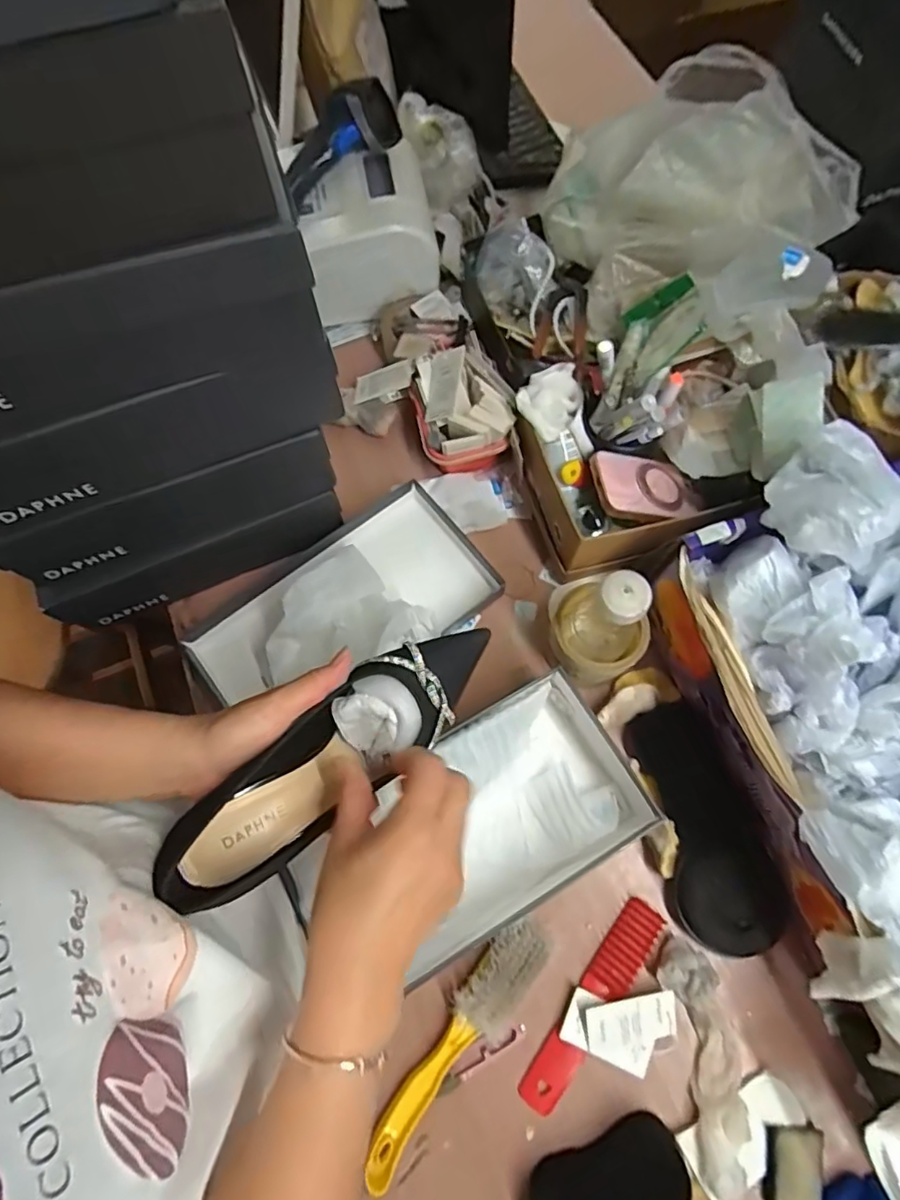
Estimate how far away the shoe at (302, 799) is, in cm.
38.0
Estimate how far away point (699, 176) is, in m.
0.53
